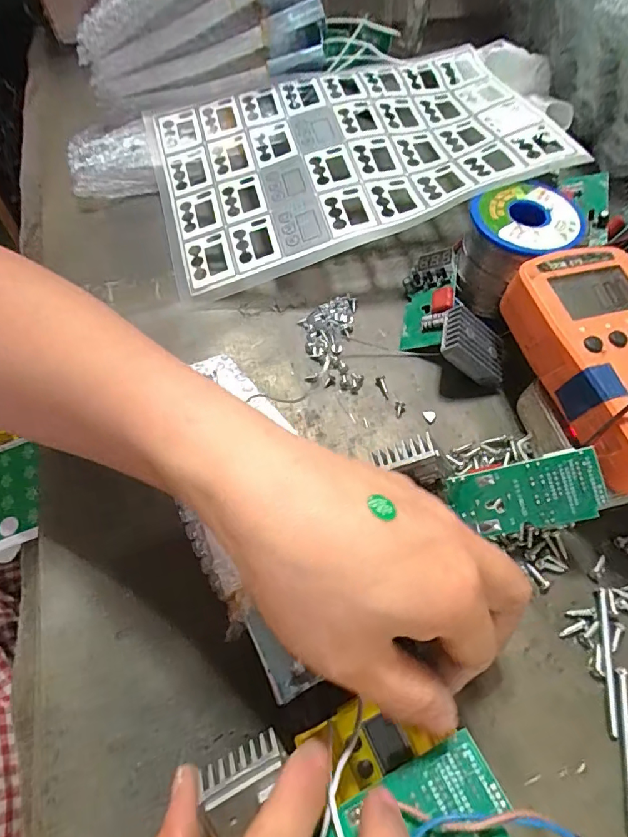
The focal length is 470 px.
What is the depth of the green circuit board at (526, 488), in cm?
22.6
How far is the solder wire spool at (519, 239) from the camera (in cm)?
30.0
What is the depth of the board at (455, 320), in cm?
29.6
